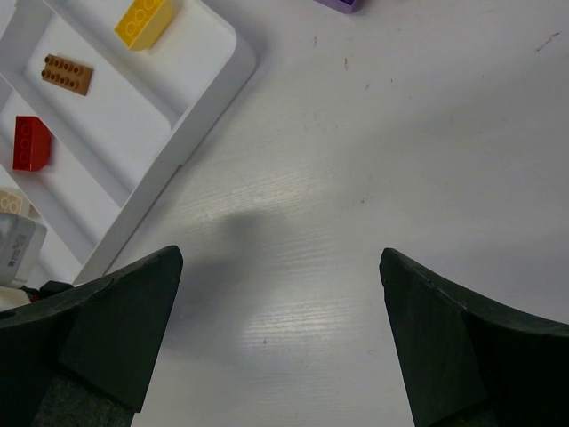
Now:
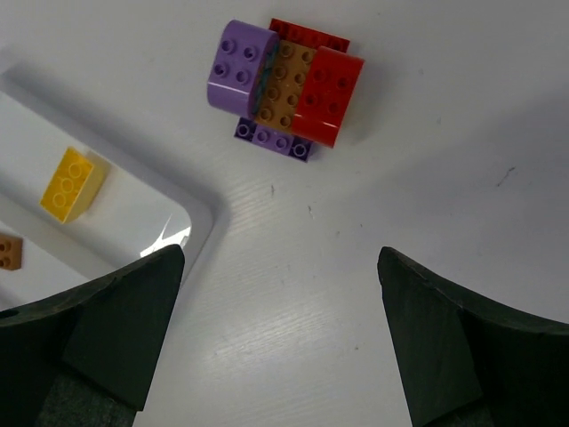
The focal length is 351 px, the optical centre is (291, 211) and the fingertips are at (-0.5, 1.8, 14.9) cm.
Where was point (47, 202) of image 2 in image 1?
[120, 29]
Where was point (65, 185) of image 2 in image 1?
[138, 15]
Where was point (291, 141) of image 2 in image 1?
out of view
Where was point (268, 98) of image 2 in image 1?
out of view
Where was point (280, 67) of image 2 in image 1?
out of view
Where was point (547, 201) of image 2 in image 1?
out of view
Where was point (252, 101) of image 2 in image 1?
out of view
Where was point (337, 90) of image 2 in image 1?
out of view
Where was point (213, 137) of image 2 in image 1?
out of view
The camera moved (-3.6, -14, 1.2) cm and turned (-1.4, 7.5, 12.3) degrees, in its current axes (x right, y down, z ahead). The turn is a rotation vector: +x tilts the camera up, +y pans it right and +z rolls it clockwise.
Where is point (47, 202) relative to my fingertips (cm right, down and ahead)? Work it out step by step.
In image 1: (120, 29)
Lens distortion: small
Corrected for the turn = (120, 29) rotated by (1.4, -7.5, -12.3) degrees = (16, 52)
Disparity in y = 52 − 202 = -150 px
Pixels from centre = 52 − 211 = -159 px
Depth = (focal length × move down − pixels from centre × move ahead) / disparity = (351 × (-14) − (-159) × 1.2) / (-150) = (-4914 − (-190.8)) / (-150) = -4723.2 / (-150) = 31.5 cm
Right of the camera ≈ -22.2 cm
Down from the camera ≈ -0.8 cm
Offset = (right, down, depth) − fingertips = (-22.2, -0.8, 31.5) − (-0.5, 1.8, 14.9) = (-21.7, -2.6, 16.6) cm
If I closed now, would that point be between the fingertips? no
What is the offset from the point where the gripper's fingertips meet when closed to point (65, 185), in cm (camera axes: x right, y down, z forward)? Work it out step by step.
In image 1: (138, 15)
Lens distortion: small
Corrected for the turn = (138, 15) rotated by (1.4, -7.5, -12.3) degrees = (33, 34)
Disparity in y = 34 − 185 = -151 px
Pixels from centre = 34 − 211 = -177 px
Depth = (focal length × move down − pixels from centre × move ahead) / disparity = (351 × (-14) − (-177) × 1.2) / (-151) = (-4914 − (-212.4)) / (-151) = -4701.6 / (-151) = 31.1 cm
Right of the camera ≈ -20.3 cm
Down from the camera ≈ -2.4 cm
Offset = (right, down, depth) − fingertips = (-20.3, -2.4, 31.1) − (-0.5, 1.8, 14.9) = (-19.8, -4.2, 16.2) cm
If I closed now, would that point be between the fingertips? no
